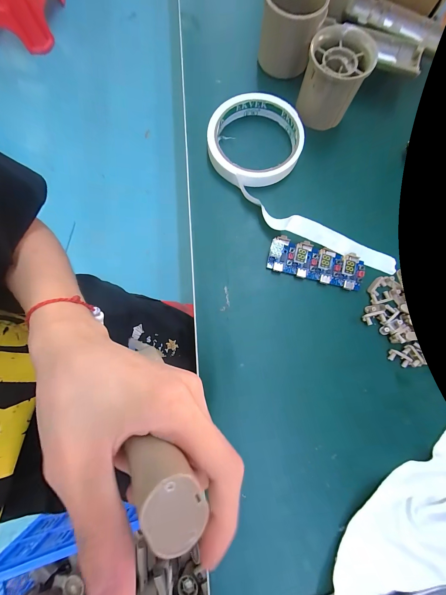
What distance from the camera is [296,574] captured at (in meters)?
0.18

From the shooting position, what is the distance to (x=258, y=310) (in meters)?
0.22

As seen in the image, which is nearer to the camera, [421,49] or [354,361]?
[354,361]

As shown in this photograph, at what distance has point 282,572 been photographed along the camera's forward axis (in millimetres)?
178

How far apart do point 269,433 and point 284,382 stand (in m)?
0.04

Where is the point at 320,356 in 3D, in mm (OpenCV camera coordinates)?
(86, 52, 212)

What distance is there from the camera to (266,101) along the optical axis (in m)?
0.24

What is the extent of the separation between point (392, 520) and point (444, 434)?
0.08 metres

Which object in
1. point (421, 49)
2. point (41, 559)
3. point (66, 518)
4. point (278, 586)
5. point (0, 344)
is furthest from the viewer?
point (66, 518)

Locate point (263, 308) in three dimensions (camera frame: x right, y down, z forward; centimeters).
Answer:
(3.6, 1.0, 21.7)

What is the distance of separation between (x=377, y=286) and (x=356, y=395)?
0.10m

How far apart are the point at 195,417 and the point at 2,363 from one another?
0.21 meters

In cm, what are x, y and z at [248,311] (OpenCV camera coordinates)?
(2.3, 1.3, 21.6)

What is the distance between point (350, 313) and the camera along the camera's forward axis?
8.56 inches

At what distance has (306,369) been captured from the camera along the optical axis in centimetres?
21.1

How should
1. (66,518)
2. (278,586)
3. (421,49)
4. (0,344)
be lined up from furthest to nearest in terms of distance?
1. (66,518)
2. (421,49)
3. (0,344)
4. (278,586)

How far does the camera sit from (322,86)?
0.718 ft

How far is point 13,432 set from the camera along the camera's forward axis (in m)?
0.22

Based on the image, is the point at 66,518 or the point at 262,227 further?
the point at 66,518

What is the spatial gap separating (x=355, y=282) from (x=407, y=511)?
18.1cm

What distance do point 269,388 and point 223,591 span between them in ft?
0.46

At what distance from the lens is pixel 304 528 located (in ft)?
0.61

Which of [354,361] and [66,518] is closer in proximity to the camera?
[354,361]
